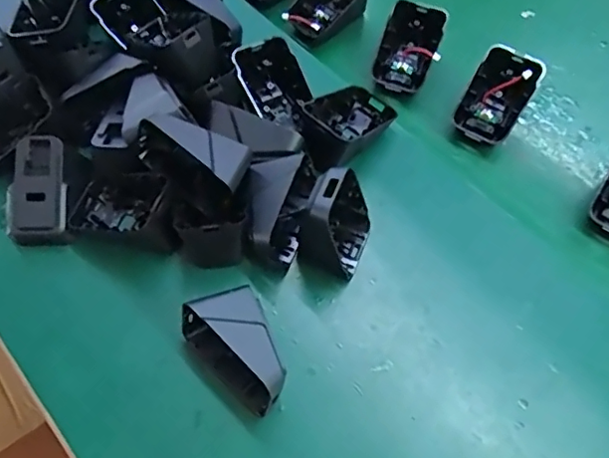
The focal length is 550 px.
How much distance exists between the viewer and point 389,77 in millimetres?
433

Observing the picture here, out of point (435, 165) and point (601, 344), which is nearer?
point (601, 344)

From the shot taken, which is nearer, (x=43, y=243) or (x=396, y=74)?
(x=43, y=243)

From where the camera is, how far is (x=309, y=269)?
1.155 ft

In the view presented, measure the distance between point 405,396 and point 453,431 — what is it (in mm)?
31

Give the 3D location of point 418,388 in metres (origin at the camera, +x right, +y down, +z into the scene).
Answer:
(0.065, 0.091, 0.314)

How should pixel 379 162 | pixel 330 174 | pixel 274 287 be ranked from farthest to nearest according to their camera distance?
pixel 379 162, pixel 274 287, pixel 330 174

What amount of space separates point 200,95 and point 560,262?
0.867 ft

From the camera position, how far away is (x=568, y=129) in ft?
1.38

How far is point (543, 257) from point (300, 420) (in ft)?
0.63

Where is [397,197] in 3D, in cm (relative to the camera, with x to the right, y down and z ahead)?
(6.4, -2.2, 38.1)

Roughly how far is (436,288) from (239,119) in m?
0.17

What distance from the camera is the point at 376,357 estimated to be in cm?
32.4

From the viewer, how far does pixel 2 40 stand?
1.201ft

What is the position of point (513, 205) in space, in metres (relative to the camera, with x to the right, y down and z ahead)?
(0.148, -0.017, 0.391)

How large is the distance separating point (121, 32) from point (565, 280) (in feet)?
1.19

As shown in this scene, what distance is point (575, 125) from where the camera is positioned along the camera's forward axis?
0.42m

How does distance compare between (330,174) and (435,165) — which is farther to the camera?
(435,165)

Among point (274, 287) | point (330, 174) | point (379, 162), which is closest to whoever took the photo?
point (330, 174)

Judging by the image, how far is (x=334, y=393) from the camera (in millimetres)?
315

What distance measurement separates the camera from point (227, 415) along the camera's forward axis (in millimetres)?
310

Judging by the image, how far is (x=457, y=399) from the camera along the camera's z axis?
0.31m

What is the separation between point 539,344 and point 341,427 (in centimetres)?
12.8
